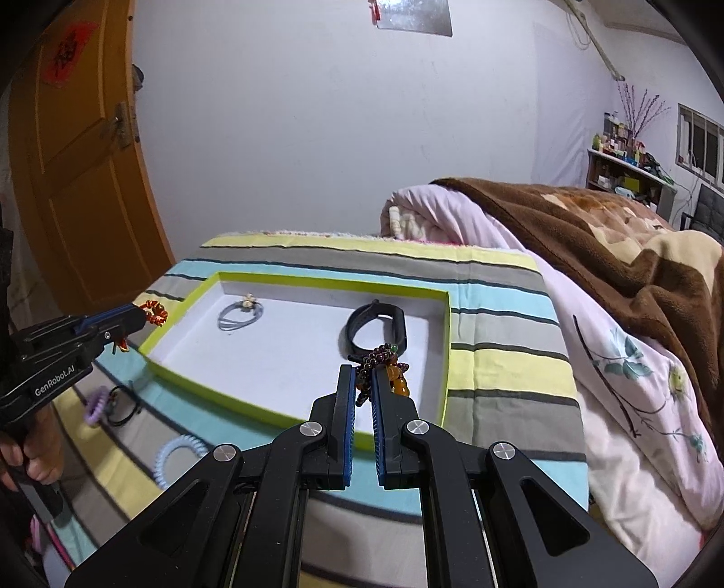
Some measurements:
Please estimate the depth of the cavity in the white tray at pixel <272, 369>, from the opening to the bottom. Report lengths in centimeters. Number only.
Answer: 2.9
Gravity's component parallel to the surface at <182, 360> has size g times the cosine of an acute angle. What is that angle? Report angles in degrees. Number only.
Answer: 88
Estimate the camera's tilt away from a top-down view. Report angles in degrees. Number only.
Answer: 54
